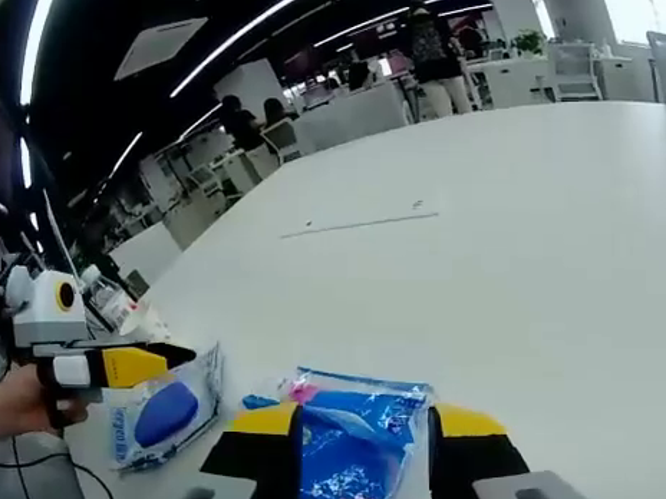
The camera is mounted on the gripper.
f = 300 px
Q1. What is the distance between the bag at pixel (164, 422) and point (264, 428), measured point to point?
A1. 279 millimetres

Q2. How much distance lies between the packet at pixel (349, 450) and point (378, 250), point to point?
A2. 249 millimetres

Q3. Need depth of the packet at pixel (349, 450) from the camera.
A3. 156 millimetres

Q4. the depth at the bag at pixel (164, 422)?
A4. 257 millimetres

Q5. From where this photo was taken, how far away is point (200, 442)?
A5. 229 millimetres

